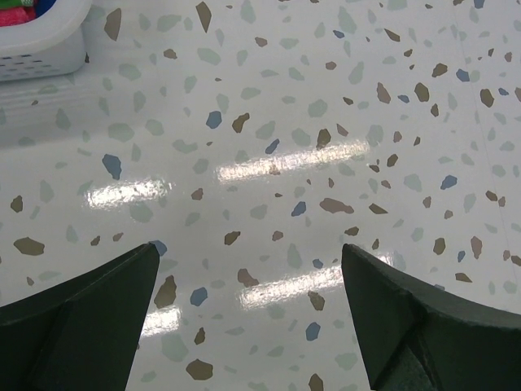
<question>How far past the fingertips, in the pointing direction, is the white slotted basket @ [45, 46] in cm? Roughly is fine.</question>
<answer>8 centimetres</answer>
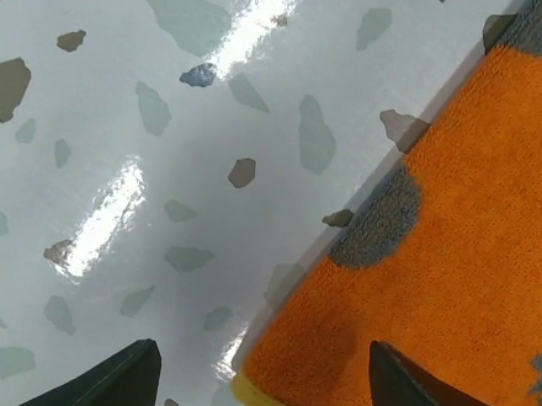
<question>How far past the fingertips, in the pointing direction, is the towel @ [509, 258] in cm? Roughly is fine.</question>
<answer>3 centimetres</answer>
